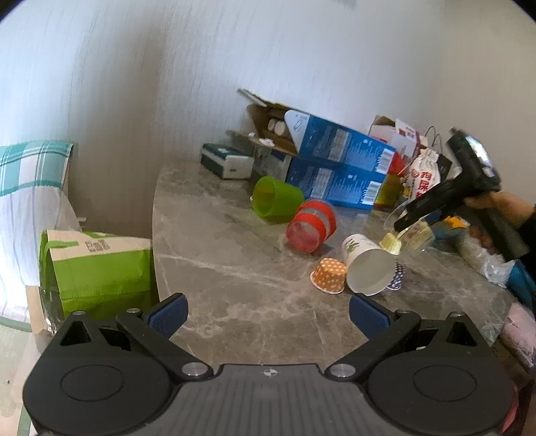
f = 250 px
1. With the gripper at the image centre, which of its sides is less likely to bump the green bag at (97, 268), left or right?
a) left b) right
b
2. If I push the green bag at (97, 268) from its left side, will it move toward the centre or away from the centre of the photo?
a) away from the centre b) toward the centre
b
